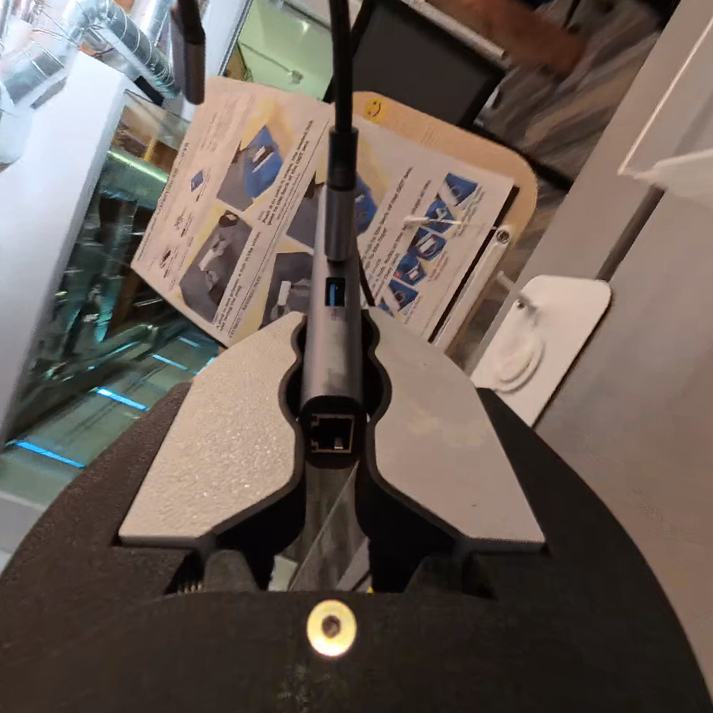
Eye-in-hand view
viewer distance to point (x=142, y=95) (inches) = 95.4
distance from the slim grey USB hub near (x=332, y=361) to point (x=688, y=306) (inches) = 14.6
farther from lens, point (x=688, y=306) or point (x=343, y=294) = point (x=688, y=306)
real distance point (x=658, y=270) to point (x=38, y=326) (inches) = 127.2
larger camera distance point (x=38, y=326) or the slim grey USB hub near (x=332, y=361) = point (x=38, y=326)
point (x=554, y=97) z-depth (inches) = 103.9
